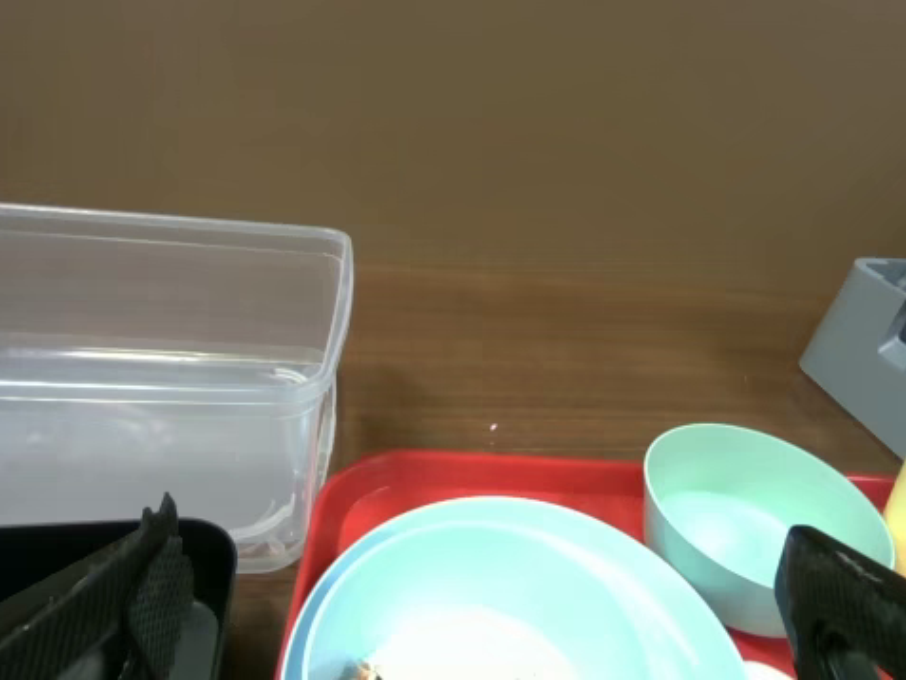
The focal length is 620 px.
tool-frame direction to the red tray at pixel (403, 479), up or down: down
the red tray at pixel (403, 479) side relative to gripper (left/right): left
